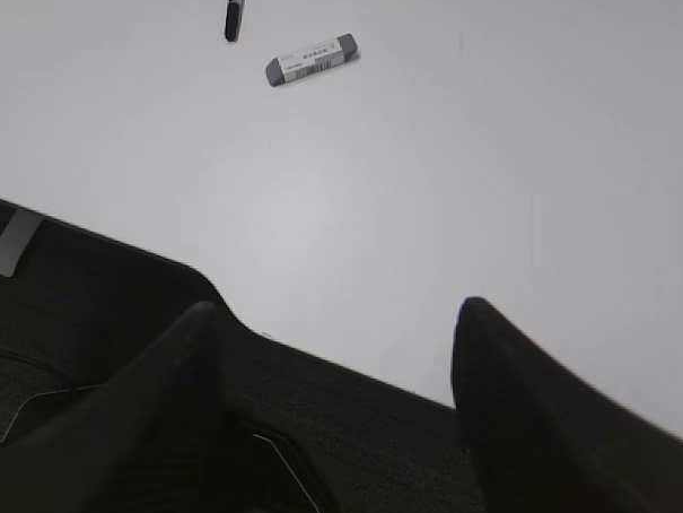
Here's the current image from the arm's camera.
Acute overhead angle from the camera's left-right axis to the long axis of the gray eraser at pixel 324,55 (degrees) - 21°
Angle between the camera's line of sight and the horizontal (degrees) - 72°
